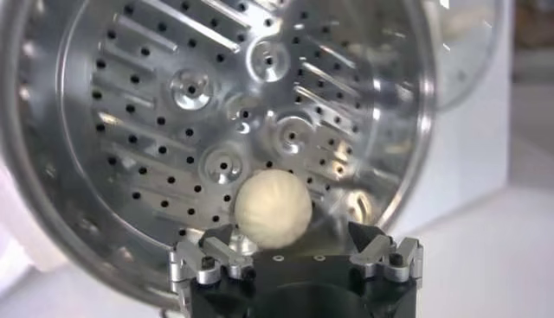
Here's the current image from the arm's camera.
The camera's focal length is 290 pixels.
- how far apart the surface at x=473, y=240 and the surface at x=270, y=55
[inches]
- A straight line from the surface at x=473, y=240 to the surface at x=270, y=55 would be 21.0 in long.
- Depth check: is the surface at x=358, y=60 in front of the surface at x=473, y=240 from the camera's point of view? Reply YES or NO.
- YES
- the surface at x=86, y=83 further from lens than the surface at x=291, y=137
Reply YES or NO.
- NO
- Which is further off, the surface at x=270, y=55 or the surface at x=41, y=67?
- Of the surface at x=270, y=55 and the surface at x=41, y=67, the more remote from the camera is the surface at x=270, y=55.
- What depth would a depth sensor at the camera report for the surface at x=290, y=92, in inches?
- From where the picture was taken, the surface at x=290, y=92 is about 10.7 in away.
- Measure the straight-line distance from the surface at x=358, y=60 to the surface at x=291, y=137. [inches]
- As the crow flies, the surface at x=358, y=60 to the surface at x=291, y=137 is 4.1 in.
